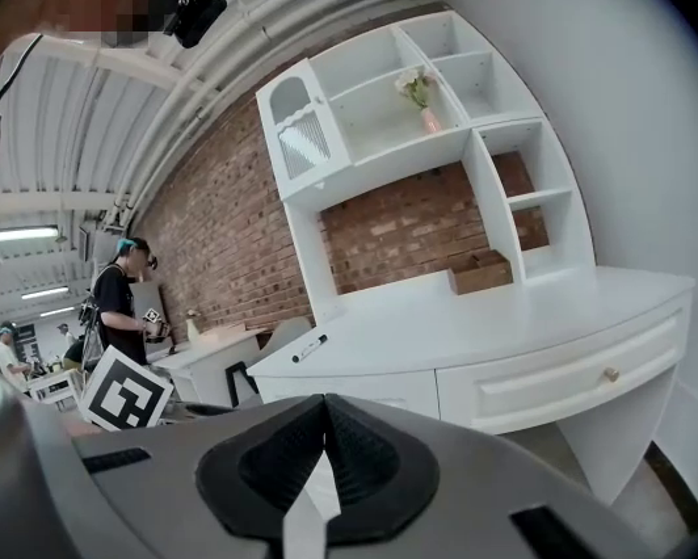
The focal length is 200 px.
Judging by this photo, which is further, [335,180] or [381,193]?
[381,193]

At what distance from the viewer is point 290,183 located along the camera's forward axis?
0.711 meters

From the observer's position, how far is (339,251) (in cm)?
102.0

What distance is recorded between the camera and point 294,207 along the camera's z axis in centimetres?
79.4

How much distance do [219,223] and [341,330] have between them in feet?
4.320

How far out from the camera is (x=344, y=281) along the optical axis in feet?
3.363

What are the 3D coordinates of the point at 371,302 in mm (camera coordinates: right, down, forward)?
(106, 104, 905)

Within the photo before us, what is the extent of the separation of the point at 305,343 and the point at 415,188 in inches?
32.19

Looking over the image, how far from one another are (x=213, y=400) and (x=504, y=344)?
1116mm

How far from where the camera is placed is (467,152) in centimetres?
63.7

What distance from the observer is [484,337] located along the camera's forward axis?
297 millimetres

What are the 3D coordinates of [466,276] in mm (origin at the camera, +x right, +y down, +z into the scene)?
(395, -16, 631)

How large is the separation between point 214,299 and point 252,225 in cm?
73.2

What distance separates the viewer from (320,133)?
0.657 m

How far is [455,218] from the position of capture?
83.7 cm

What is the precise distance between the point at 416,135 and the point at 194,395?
1.692 m

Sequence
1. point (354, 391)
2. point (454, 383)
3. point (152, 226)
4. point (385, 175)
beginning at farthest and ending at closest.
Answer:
point (152, 226) → point (385, 175) → point (354, 391) → point (454, 383)

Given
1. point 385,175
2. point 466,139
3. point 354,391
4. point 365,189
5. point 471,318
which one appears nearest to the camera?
point 354,391

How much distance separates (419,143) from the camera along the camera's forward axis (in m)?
0.585

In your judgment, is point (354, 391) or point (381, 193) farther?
point (381, 193)

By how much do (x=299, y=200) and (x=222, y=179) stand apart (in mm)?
993

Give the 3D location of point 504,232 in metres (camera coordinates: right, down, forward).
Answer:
(0.511, -0.159, 0.573)

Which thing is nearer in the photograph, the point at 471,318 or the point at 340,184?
the point at 471,318
